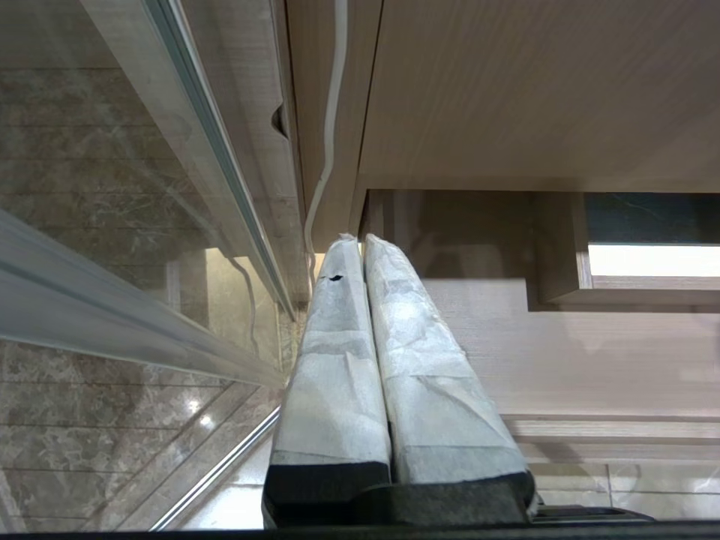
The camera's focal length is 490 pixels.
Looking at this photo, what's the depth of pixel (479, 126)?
Approximately 15.0 inches.
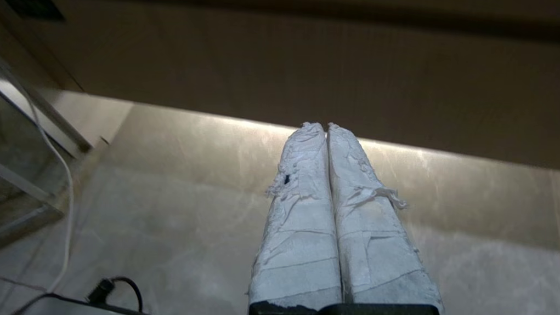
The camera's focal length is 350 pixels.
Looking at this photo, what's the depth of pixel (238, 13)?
Approximately 18.9 inches.
